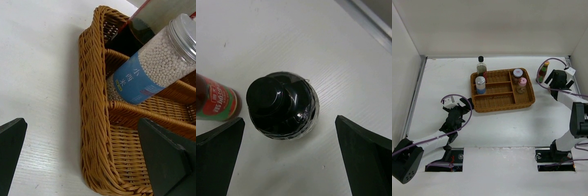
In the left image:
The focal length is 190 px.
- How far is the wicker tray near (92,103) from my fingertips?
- Close to 88 mm.
